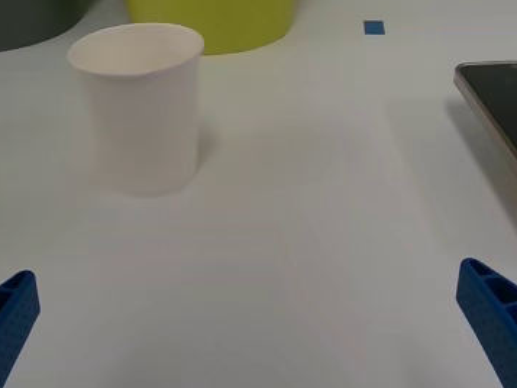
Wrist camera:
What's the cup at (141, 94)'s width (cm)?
Around 5.8 centimeters, I'd say.
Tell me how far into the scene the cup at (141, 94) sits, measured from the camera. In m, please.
0.282 meters, roughly.
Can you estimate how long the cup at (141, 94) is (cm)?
It's 9.9 centimeters long.
